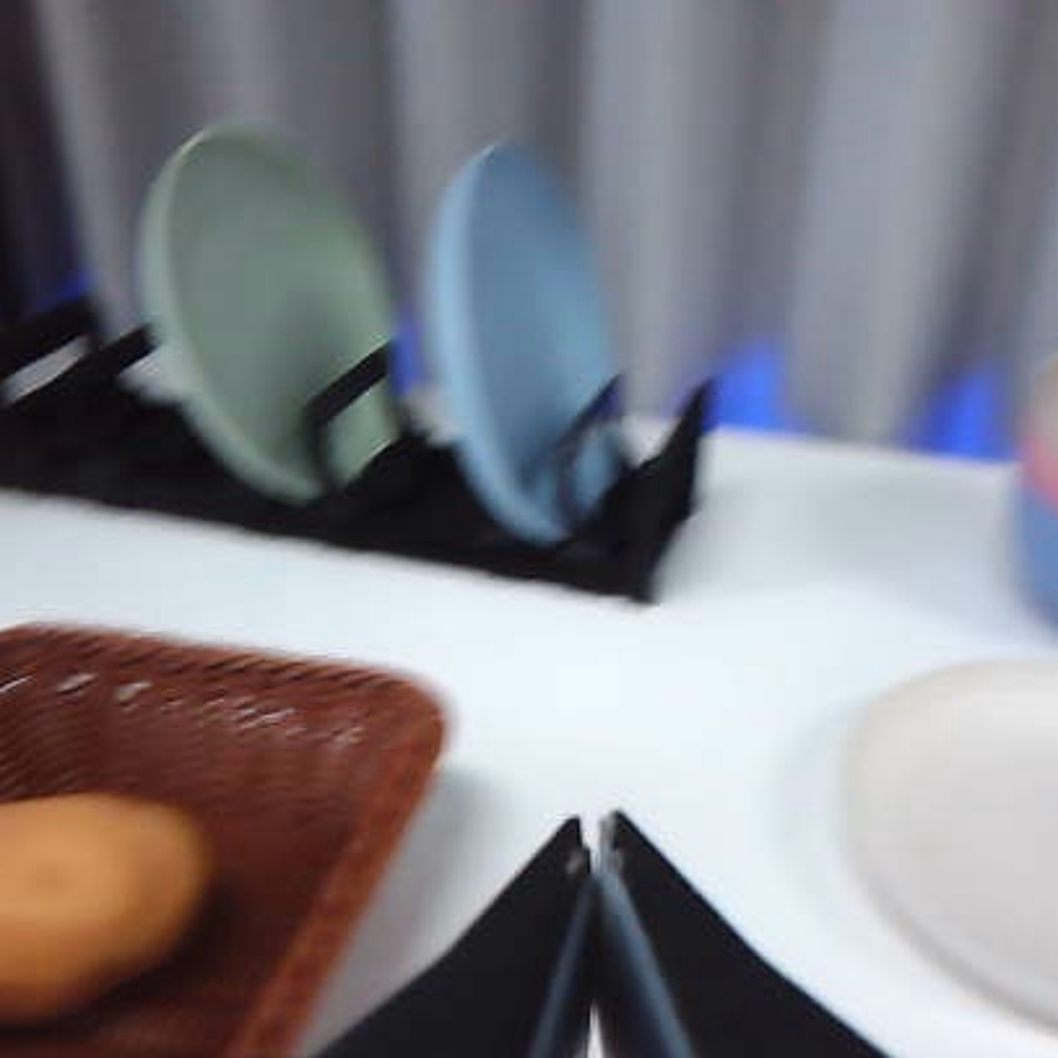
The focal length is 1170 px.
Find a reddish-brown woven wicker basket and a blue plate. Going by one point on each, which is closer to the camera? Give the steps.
Reddish-brown woven wicker basket: at (302, 760), depth ≈ 44.5 cm
Blue plate: at (516, 310), depth ≈ 63.7 cm
Comparison: 44.5 < 63.7
Answer: reddish-brown woven wicker basket
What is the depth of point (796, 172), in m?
0.735
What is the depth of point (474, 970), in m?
0.092
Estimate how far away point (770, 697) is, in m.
0.557
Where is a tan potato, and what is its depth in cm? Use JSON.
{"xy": [37, 903], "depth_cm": 33.5}
